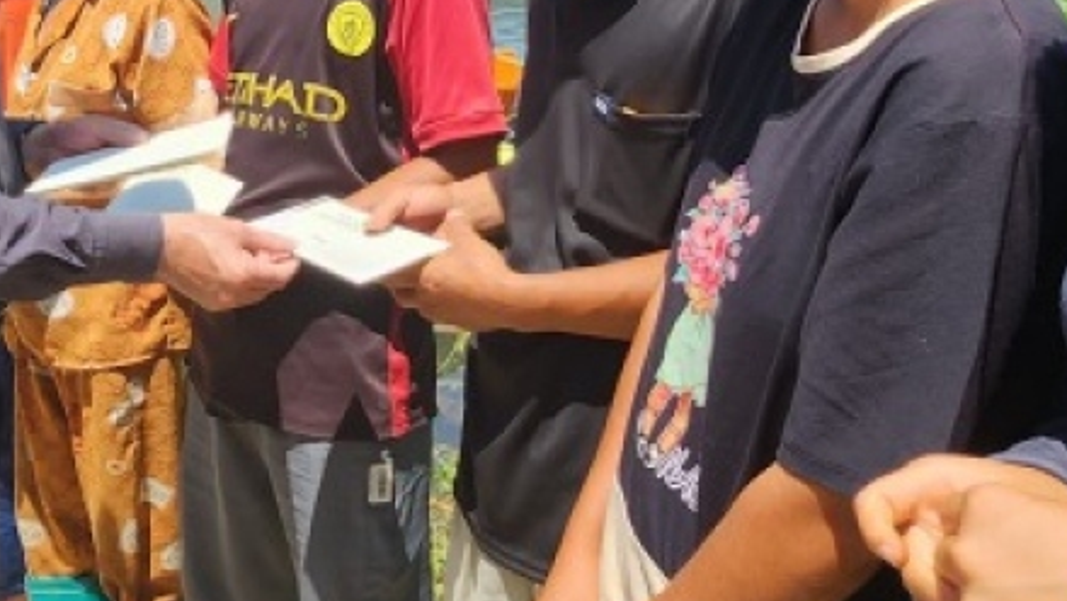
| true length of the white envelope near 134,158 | 0.2m |
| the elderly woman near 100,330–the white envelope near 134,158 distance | 0.4m |
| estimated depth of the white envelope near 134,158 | 1.9m |
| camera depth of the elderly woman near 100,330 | 2.2m |
